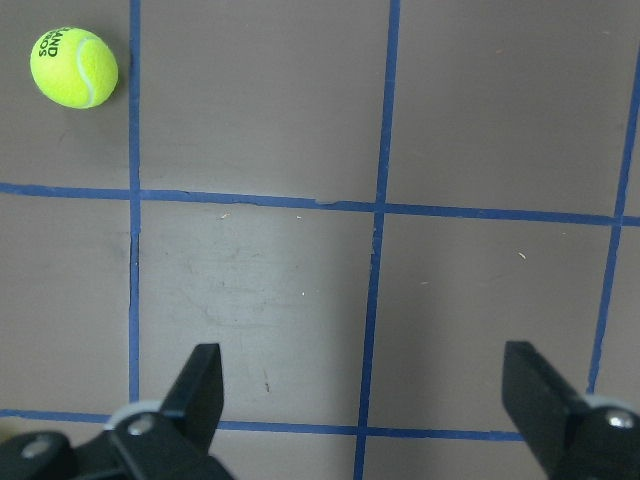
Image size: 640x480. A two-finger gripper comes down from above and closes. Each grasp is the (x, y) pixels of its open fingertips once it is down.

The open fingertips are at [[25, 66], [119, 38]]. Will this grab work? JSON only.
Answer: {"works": true}

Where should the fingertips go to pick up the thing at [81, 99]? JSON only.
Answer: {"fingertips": [[63, 117], [94, 20]]}

